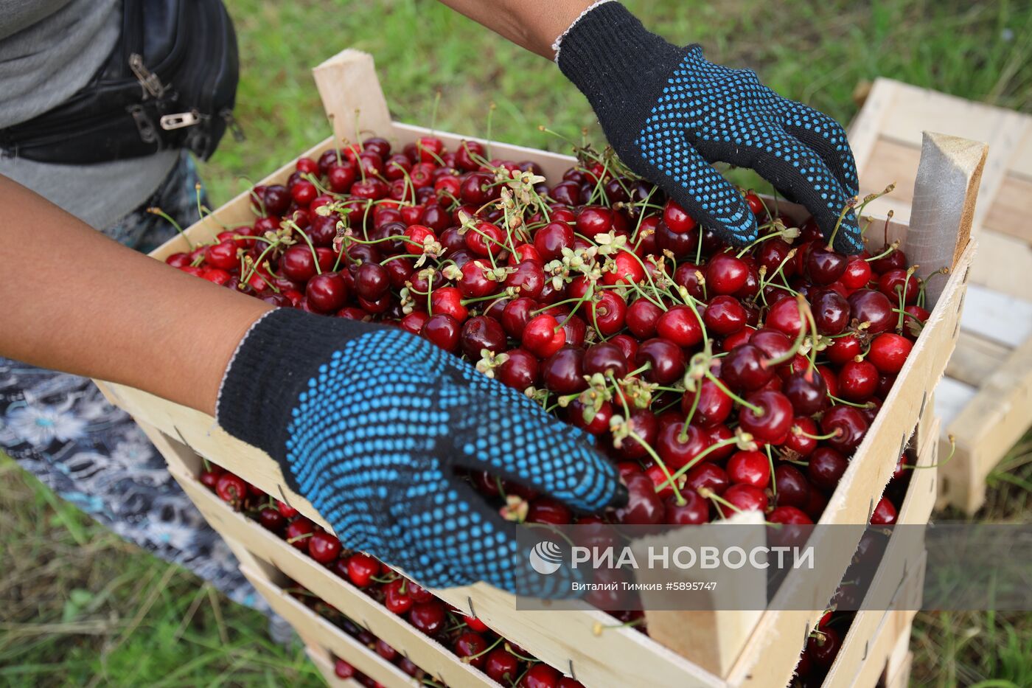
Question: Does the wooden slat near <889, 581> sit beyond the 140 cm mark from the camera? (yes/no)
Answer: No.

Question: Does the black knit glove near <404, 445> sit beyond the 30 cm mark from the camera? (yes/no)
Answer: Yes.

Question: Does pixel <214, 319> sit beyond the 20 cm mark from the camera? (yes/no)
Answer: Yes.

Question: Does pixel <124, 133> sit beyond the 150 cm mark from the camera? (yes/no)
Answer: No.

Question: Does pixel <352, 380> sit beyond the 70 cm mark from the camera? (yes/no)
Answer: No.

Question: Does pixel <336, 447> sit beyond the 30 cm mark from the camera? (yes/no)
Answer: Yes.

